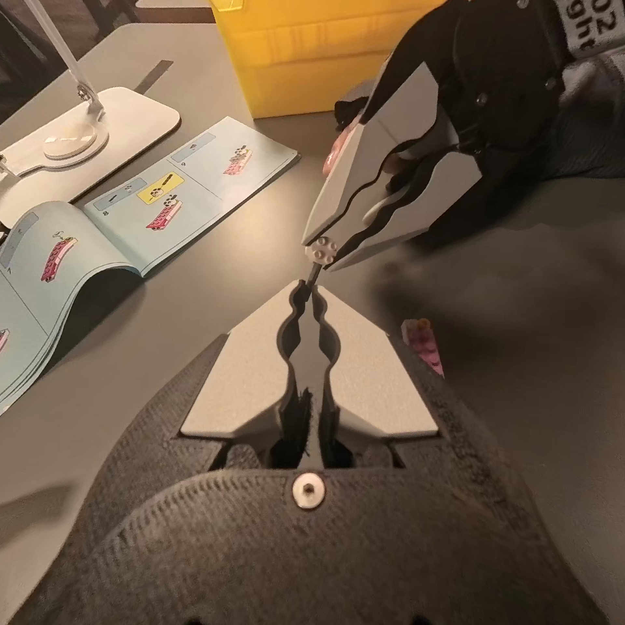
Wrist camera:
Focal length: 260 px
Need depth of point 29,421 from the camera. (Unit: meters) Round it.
0.18 m, roughly.
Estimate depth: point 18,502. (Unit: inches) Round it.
6 in.
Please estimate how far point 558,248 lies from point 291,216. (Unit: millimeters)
About 218 mm.
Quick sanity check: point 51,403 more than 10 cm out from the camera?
Yes.
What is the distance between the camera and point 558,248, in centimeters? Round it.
20 cm, roughly.
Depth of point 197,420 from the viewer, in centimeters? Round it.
The depth is 7 cm.
